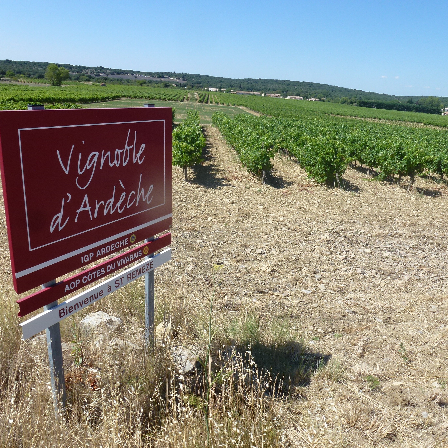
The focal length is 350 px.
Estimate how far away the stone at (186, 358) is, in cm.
292.0
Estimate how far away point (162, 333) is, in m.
3.367
